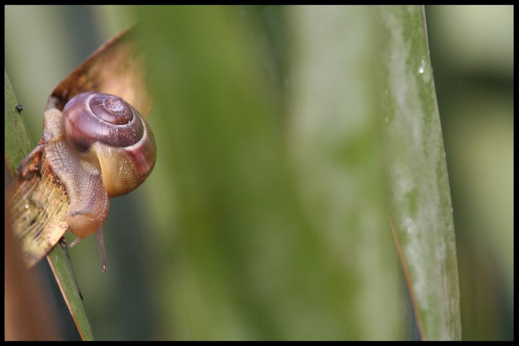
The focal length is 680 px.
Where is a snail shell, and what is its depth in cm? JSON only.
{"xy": [111, 139], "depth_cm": 12.3}
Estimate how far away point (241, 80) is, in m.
0.075
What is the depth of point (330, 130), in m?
0.080
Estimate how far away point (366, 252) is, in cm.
8.0
